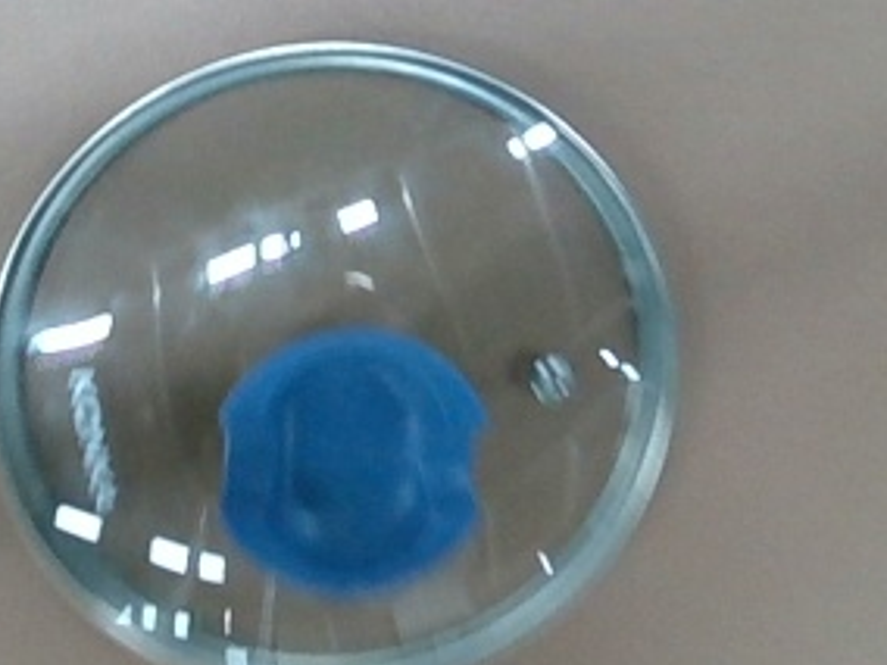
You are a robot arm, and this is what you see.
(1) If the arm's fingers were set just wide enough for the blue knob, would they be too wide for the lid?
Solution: No.
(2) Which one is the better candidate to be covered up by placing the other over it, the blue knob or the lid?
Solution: The blue knob.
